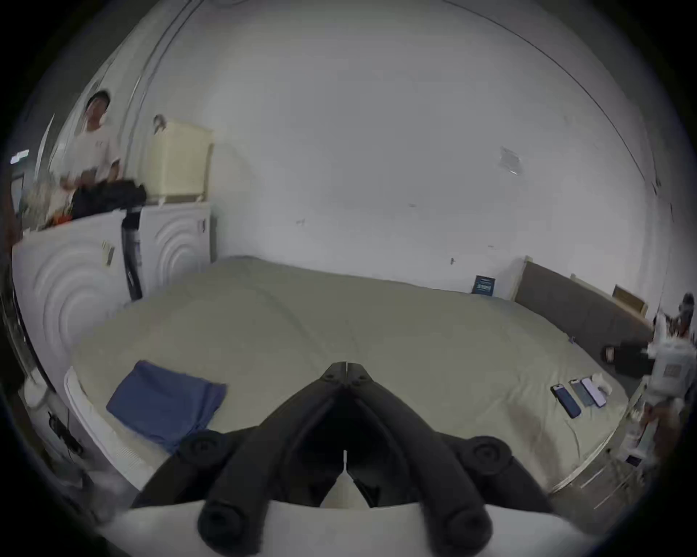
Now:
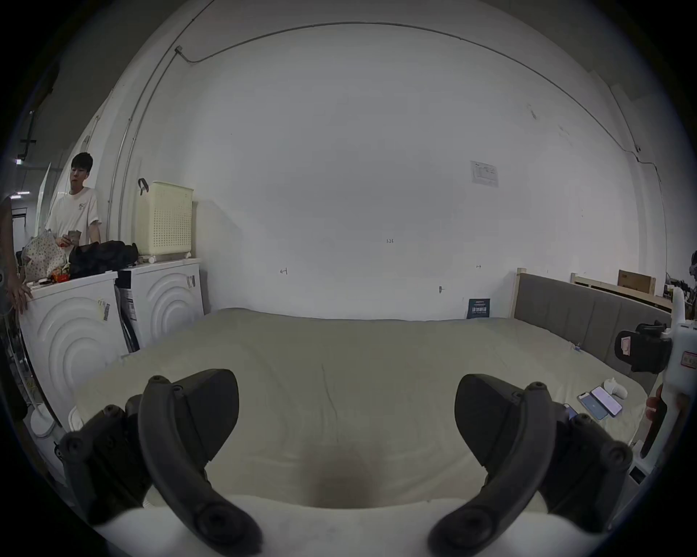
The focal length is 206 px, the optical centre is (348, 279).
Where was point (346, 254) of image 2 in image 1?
[367, 212]
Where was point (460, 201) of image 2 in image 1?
[483, 181]
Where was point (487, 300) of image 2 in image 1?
[492, 280]
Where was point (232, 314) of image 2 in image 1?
[242, 261]
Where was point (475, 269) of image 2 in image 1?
[486, 248]
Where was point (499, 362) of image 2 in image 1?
[503, 336]
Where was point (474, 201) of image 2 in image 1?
[496, 183]
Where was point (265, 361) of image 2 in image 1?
[285, 309]
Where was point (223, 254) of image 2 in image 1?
[236, 199]
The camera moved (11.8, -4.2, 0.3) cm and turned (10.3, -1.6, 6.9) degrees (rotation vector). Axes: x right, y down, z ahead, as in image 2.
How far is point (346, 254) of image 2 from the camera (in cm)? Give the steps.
In image 1: (367, 212)
Lens distortion: small
With the camera's turn undone = (367, 212) rotated by (-10.3, 1.6, -6.9) degrees = (366, 249)
Disparity in x = 366 - 346 = 20 px
Pixels from centre = 366 - 348 = 18 px
Depth = (focal length * move right - pixels from centre * move ahead) / disparity = (206 * 11.8 - 18 * 0.3) / 20 = (2430.8 - 5.4) / 20 = 2425.4 / 20 = 121.3 cm
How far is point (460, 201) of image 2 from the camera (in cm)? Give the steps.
In image 1: (483, 181)
Lens distortion: too large to triangulate
Depth ~ 112.1 cm
